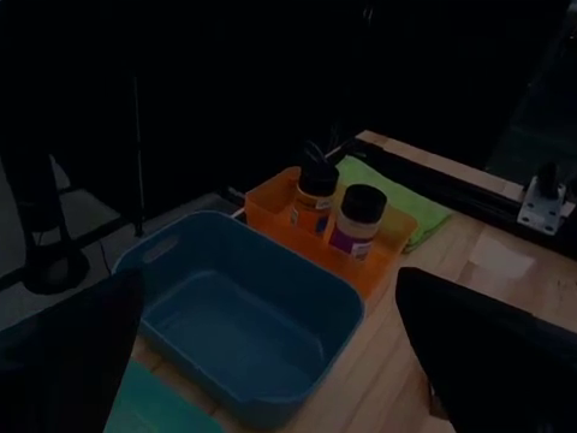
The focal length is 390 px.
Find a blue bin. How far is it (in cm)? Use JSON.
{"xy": [251, 319], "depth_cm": 41.7}
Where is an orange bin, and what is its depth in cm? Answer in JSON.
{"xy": [269, 199], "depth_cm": 52.2}
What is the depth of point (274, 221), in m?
0.471
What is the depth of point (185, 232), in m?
0.422
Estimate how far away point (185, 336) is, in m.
0.396
